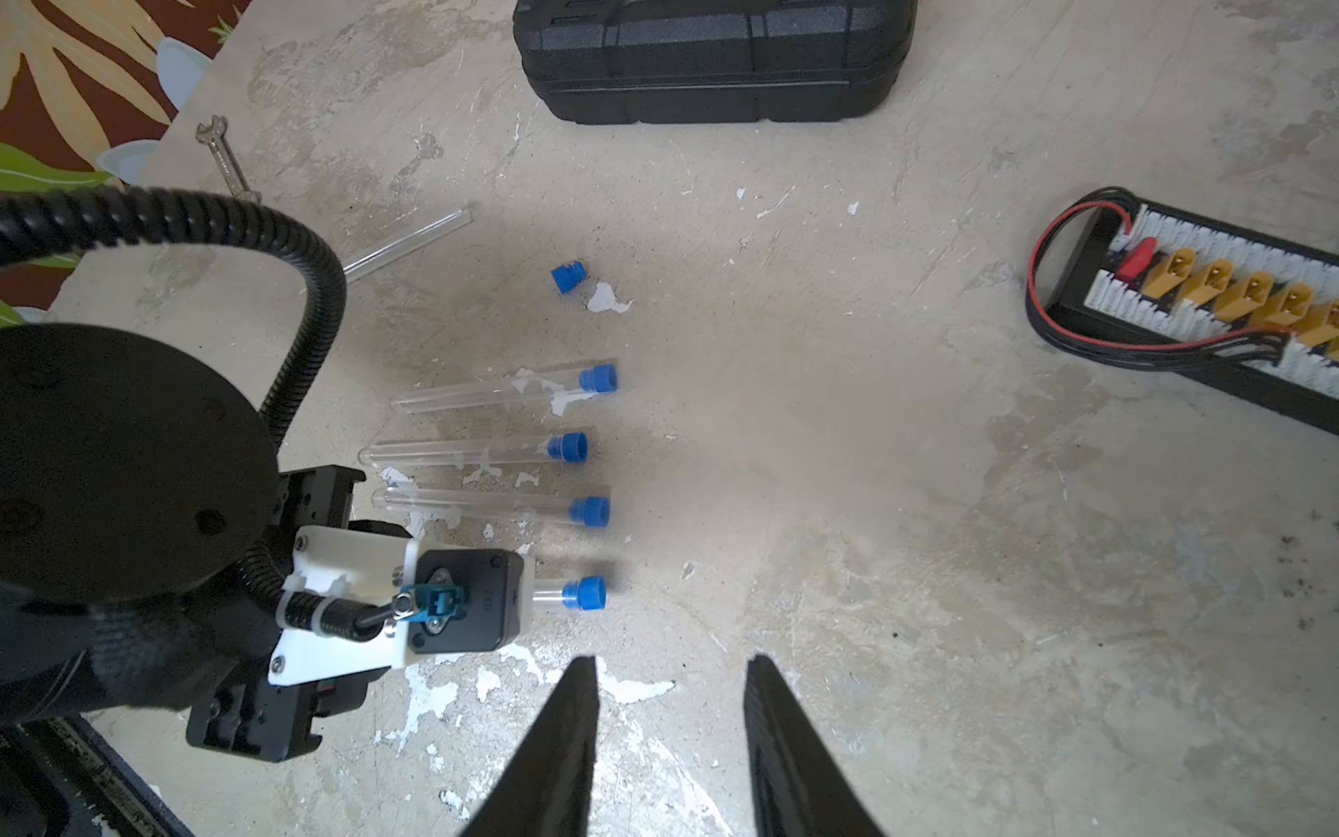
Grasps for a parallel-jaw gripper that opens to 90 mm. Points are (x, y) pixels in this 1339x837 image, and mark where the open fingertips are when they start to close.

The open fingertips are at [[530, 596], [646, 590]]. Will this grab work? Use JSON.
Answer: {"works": true}

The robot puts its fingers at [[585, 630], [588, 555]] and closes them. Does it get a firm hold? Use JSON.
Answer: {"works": true}

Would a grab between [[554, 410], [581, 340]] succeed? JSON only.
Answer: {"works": false, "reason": "slips"}

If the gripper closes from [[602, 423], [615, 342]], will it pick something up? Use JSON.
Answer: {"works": true}

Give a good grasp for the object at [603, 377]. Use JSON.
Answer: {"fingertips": [[554, 411], [644, 347]]}

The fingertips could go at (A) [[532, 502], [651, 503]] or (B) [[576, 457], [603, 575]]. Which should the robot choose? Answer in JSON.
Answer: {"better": "A", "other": "blocked"}

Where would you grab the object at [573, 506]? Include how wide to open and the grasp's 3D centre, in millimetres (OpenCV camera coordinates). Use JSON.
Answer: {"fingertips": [[585, 545], [591, 480]], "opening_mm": 35, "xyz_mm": [-45, 52, 272]}

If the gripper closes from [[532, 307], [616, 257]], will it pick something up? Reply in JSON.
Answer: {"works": true}

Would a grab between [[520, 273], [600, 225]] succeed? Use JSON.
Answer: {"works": false, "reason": "misses"}

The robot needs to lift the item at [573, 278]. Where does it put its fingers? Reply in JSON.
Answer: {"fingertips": [[564, 260], [582, 301]]}

